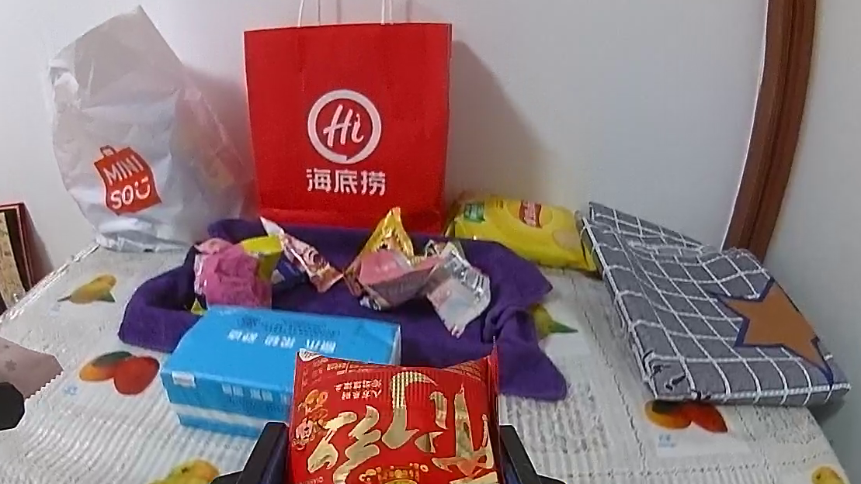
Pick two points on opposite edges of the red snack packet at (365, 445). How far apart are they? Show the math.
Real size: about 4.4 cm
Opposite edges: (289, 444), (493, 449)
Size in the image = sqrt((493 - 289)^2 + (449 - 444)^2) = 204 px
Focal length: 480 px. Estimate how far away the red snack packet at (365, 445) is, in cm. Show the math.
Depth = focal length * real size / size in the image = 480 * 4.4 / 204 = 10.4 cm
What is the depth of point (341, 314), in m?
0.45
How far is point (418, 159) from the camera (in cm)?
50.1
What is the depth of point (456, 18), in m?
0.50
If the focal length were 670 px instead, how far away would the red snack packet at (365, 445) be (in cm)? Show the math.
Depth = focal length * real size / size in the image = 670 * 4.4 / 204 = 14.5 cm
